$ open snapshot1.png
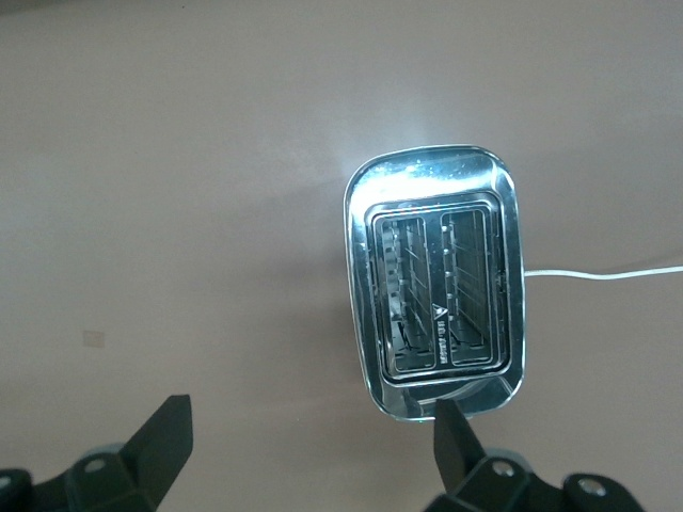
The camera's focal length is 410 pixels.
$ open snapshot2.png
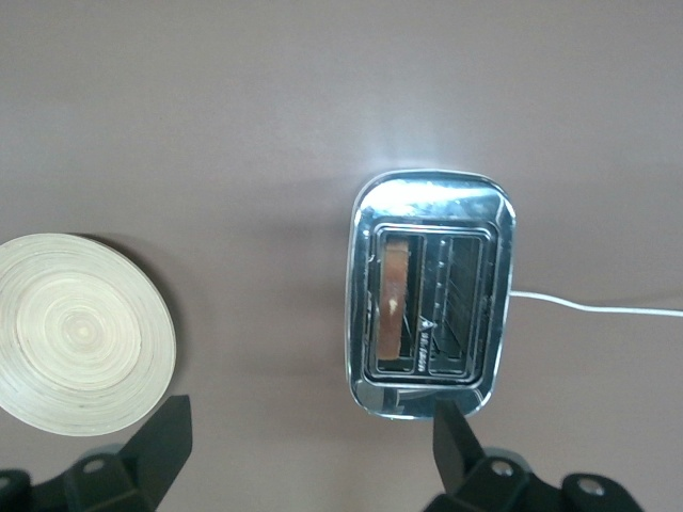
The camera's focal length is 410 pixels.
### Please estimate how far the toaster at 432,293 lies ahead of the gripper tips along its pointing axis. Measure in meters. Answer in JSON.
{"value_m": 0.232}

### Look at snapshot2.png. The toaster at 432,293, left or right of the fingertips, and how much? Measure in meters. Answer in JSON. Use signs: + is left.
{"left_m": -0.098}

